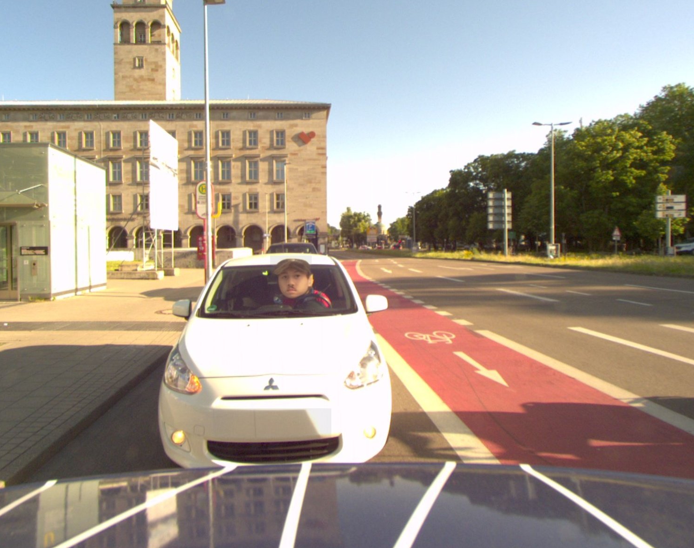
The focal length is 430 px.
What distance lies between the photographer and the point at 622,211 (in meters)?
58.1

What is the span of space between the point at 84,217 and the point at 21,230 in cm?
209

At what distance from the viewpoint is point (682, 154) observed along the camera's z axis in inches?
2511

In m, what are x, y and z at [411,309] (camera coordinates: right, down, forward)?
(1.51, 0.86, 10.73)

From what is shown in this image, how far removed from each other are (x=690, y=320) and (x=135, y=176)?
57.1m

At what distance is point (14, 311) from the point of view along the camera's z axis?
31.8ft

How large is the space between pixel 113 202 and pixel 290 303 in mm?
57441

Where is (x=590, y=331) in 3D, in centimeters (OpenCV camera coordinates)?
(427, 100, 812)

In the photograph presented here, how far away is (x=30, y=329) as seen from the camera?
25.3ft

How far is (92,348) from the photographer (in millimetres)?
6451

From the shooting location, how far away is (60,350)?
6323mm

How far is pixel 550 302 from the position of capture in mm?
11602

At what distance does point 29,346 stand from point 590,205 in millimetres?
65961

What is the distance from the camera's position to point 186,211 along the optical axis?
2110 inches

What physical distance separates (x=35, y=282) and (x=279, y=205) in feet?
169

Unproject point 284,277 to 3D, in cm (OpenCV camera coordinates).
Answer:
(-64, 3, 415)

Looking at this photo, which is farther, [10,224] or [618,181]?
[618,181]

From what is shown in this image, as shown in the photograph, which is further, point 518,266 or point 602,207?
point 602,207

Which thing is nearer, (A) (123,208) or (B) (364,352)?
(B) (364,352)

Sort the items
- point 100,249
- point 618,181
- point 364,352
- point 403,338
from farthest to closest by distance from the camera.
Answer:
point 618,181
point 100,249
point 403,338
point 364,352

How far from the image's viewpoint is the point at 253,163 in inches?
2325

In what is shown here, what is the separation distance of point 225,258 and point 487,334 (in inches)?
874

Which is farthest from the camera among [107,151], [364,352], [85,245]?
[107,151]
